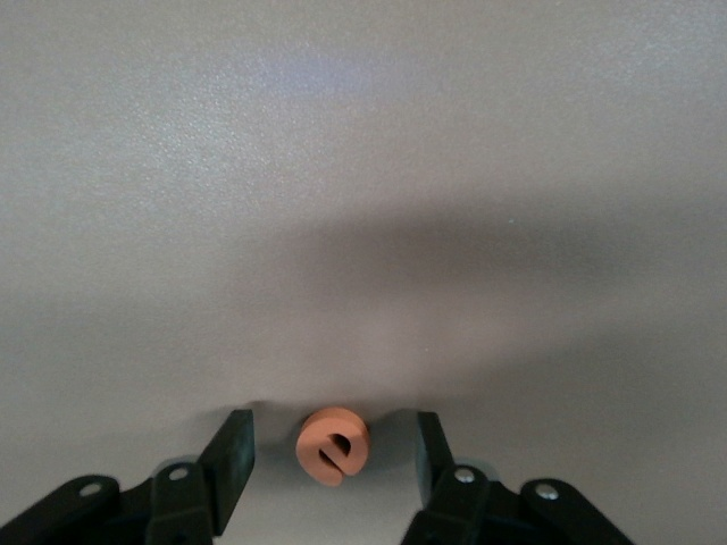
Input: Distance from camera to the point at (700,91): does it exceed 200 mm? Yes or no?
Output: no
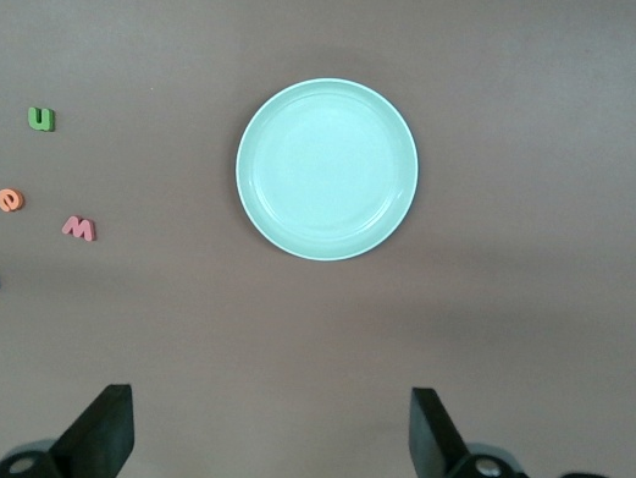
Input: Distance from camera to the point at (108,66): does it exceed 300 mm? Yes or no?
Output: yes
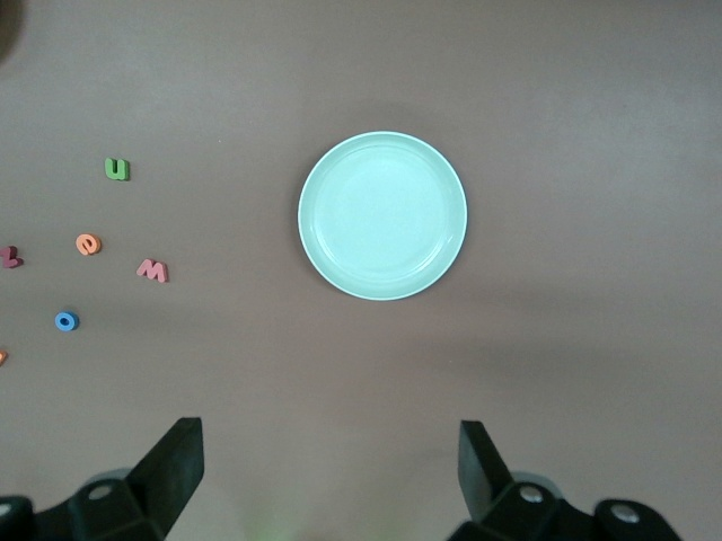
Input: Distance from camera to the point at (343,358): does it exceed 300 mm? Yes or no?
Output: yes
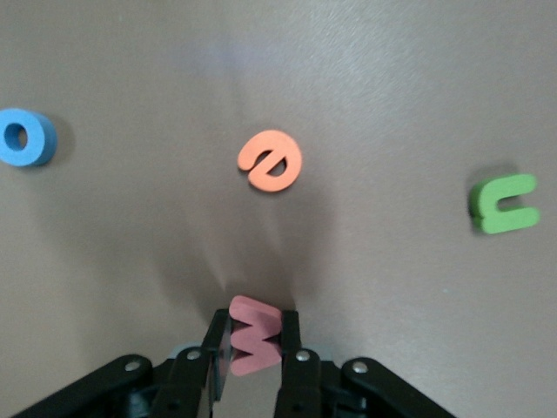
Input: Distance from camera to the point at (142,97): does it exceed 300 mm? Yes or no?
Output: no
